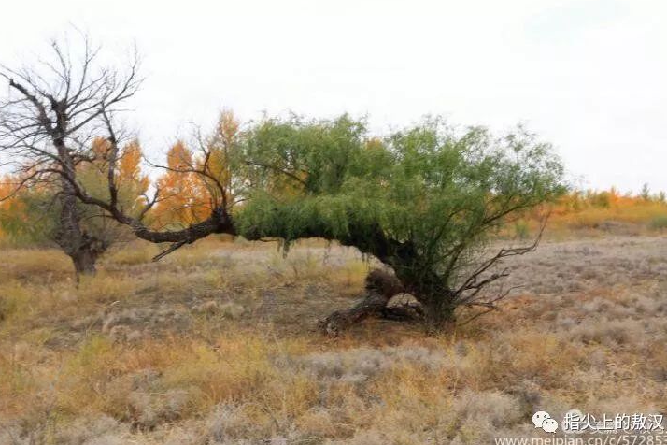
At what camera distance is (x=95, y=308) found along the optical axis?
13.0 meters

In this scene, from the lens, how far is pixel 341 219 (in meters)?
9.01

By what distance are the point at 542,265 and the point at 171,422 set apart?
1455 cm

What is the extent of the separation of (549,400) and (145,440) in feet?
12.8

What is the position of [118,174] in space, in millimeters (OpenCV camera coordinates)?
(-5687, -1272, 14580)

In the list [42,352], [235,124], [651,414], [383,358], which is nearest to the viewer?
[651,414]

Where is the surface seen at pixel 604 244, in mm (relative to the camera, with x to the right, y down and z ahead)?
(11597, 937, 23458)

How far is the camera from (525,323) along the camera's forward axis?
33.9ft

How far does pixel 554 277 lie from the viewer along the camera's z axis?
15.2m

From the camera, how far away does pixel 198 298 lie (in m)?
13.7

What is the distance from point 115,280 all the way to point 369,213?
953cm

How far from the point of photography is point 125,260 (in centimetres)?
2183

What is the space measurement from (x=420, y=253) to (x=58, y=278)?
1409 centimetres

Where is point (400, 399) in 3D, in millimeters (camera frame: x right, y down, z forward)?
(682, 1807, 5626)

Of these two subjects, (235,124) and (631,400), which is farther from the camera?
(235,124)

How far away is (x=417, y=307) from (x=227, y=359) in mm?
5327

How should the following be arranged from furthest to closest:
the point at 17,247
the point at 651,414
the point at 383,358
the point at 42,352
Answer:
the point at 17,247, the point at 42,352, the point at 383,358, the point at 651,414

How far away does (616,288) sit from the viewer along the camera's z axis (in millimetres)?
12955

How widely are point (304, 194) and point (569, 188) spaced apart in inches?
186

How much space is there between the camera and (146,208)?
1128cm

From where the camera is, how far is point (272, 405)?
572cm

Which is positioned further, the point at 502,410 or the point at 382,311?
the point at 382,311

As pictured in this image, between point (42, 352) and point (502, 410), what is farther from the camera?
point (42, 352)
